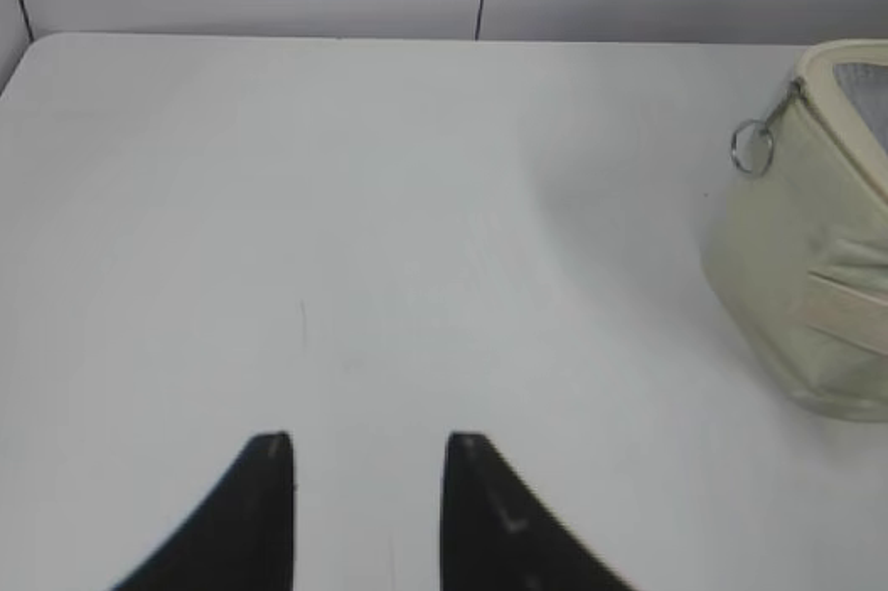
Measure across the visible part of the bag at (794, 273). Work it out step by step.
Actual size ≈ 16.2 cm
Opposite edges: (794, 68), (794, 399)
Size in pixels = 399 - 68 = 331 px
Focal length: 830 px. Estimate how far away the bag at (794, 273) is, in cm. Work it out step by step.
Distance from the camera = focal length × actual size / size in pixels = 830 × 16.2 / 331 = 40.6 cm
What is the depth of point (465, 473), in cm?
10.2
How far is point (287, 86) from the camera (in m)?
0.591
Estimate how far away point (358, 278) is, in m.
0.459
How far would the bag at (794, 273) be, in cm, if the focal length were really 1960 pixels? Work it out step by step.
Distance from the camera = focal length × actual size / size in pixels = 1960 × 16.2 / 331 = 95.9 cm
